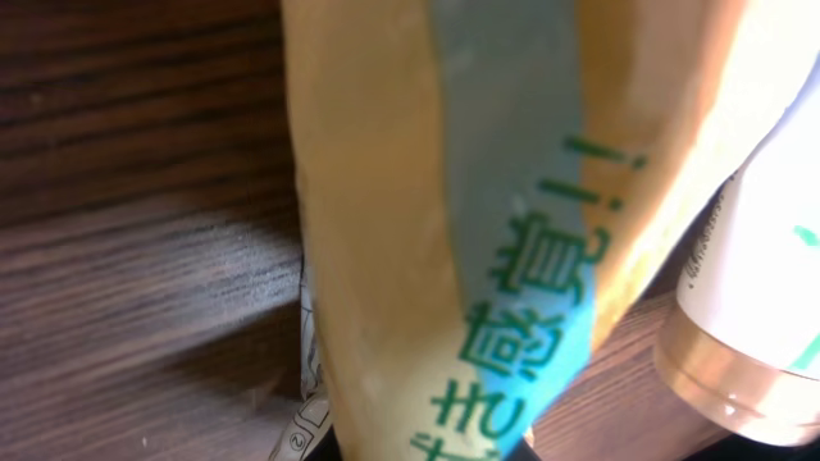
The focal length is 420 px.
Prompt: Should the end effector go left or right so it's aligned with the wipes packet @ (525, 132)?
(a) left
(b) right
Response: b

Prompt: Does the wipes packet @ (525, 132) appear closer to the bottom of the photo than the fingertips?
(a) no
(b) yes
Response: a

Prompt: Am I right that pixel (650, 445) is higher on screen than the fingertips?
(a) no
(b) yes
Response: a

